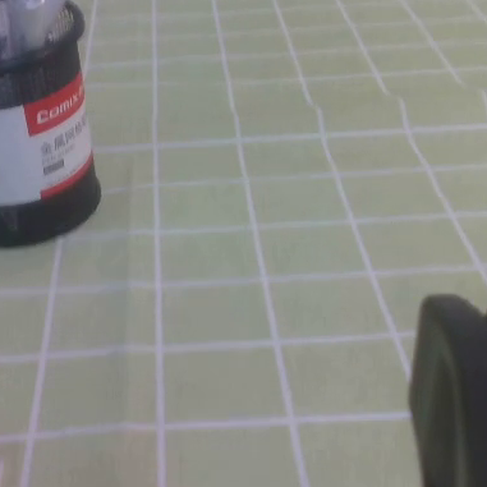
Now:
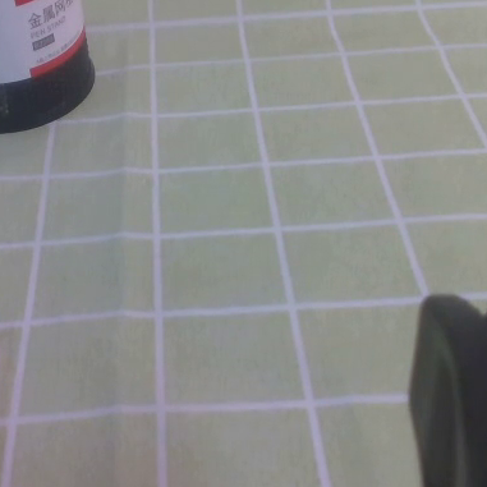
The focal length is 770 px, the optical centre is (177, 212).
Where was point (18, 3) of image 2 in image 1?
[31, 133]
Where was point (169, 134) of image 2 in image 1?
[171, 249]
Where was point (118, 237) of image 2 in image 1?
[121, 350]
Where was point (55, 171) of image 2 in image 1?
[62, 285]
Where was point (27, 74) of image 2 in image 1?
[37, 196]
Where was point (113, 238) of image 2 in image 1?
[116, 351]
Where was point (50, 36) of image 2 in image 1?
[60, 161]
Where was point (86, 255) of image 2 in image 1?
[90, 368]
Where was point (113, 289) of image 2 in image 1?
[116, 402]
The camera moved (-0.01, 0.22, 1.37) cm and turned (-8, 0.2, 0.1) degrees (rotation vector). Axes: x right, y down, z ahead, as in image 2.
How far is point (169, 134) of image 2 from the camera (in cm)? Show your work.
Match in image 1: (171, 249)
Lens distortion: small
Without the rotation = (171, 249) rotated by (8, -0.2, -0.1) degrees = (168, 141)
Parallax in y = 141 - 134 = 7 px, too small to triangulate
Estimated depth ≈ 34.9 cm
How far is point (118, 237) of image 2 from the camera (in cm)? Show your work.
Match in image 1: (121, 350)
Lens distortion: small
Without the rotation = (121, 350) rotated by (8, -0.2, -0.1) degrees = (119, 241)
Parallax in y = 241 - 237 = 4 px, too small to triangulate
Estimated depth ≈ 30.4 cm
